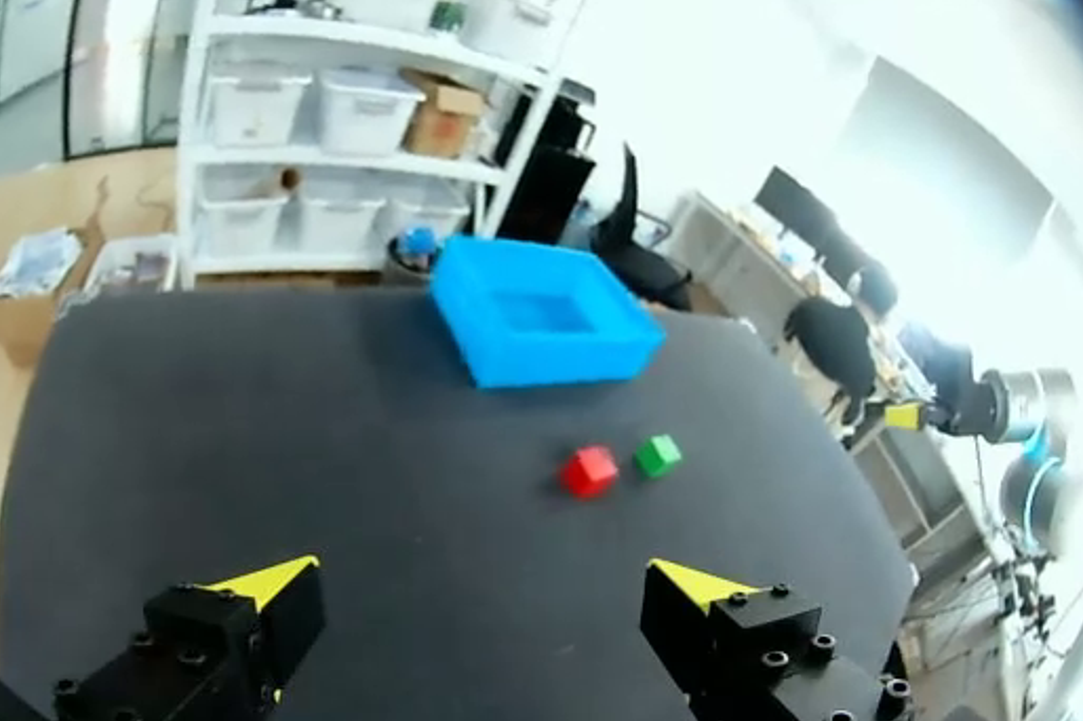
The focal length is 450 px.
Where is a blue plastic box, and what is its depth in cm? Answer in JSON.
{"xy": [536, 313], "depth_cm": 54.3}
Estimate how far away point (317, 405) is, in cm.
34.0
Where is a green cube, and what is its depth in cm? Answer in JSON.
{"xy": [658, 456], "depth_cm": 41.0}
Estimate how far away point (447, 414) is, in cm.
38.5
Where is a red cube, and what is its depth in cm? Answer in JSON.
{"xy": [593, 471], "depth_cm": 36.1}
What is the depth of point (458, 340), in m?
0.450
